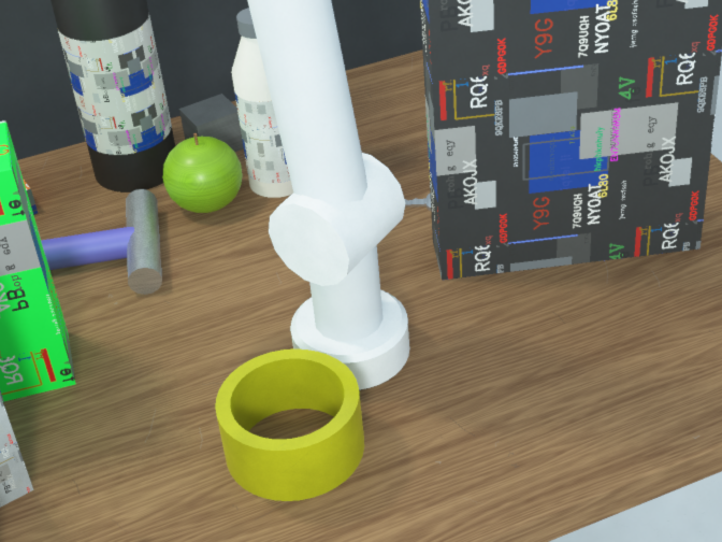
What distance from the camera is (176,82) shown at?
1.401 meters

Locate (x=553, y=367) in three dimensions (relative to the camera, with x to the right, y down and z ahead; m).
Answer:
(0.140, 0.070, 0.922)

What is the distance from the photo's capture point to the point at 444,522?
81.9 cm

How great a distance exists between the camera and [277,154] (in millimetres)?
1088

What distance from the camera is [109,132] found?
3.609ft

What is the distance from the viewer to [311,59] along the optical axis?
77.9 centimetres

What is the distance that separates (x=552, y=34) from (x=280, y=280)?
29.7 cm

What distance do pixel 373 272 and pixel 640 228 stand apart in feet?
0.787

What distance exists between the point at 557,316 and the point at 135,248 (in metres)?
0.339

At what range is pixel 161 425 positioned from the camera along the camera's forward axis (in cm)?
90.8

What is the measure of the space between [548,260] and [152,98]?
0.366 meters

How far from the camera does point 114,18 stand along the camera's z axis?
1037 millimetres

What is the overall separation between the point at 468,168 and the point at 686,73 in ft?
0.557

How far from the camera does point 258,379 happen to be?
882 mm

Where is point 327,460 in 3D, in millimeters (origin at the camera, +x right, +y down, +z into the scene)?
(-22, 123, 830)

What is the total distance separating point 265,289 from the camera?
3.336 ft

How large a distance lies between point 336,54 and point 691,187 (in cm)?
33.3

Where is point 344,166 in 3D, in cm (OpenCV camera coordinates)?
(-1.1, -6.7, 82.5)
